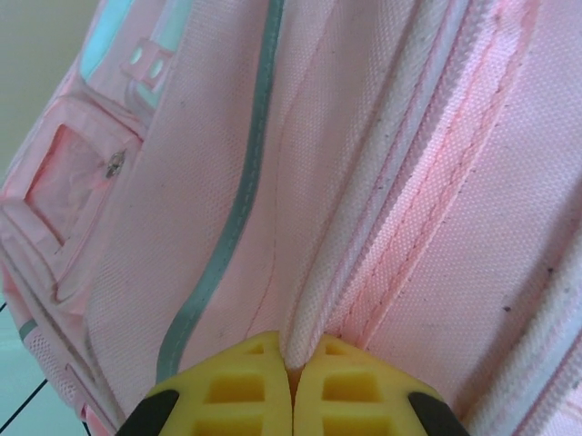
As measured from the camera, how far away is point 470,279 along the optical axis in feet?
0.267

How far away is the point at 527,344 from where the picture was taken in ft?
0.238

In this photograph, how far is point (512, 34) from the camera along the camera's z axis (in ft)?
0.266

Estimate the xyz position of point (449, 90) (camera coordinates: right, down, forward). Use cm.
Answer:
(3.6, -2.9, 7.9)

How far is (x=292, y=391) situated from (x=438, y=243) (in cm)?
4.7

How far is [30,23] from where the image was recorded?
0.331m

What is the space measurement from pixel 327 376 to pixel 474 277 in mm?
40

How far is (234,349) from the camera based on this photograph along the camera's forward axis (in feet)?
0.268

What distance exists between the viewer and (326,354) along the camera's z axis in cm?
7.8

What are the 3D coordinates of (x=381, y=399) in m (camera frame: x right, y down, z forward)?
(0.016, 0.031, 0.063)

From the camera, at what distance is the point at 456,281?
0.082 meters

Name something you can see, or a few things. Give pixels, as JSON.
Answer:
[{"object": "bag", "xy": [183, 209]}]

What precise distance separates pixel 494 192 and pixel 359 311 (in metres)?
0.042

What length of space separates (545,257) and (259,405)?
0.066 metres

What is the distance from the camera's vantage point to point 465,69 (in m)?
0.080
